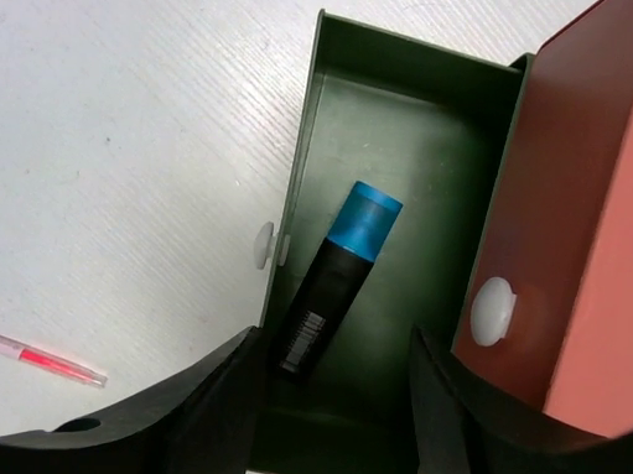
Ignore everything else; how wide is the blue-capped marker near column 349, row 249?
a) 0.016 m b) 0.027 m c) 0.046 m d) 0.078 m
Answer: b) 0.027 m
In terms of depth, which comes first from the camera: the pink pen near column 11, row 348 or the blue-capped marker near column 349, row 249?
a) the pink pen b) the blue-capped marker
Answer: b) the blue-capped marker
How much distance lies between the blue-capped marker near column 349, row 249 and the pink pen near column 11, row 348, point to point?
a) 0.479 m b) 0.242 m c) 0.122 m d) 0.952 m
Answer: b) 0.242 m
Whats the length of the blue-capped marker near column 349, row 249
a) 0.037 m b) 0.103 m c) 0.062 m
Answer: b) 0.103 m
